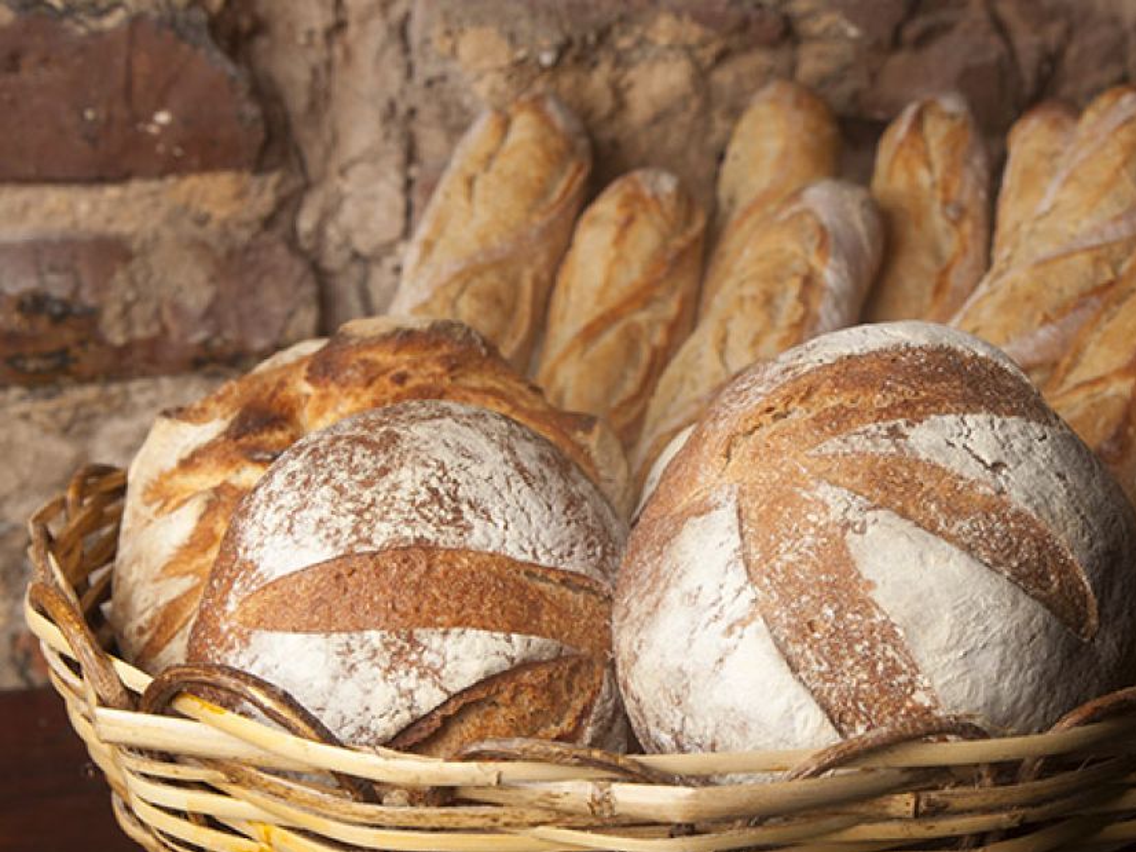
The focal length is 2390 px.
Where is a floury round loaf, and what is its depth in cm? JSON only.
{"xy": [875, 554], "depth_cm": 85.6}
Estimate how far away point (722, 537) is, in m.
0.879
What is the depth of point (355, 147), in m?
1.363
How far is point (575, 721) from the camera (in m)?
0.934
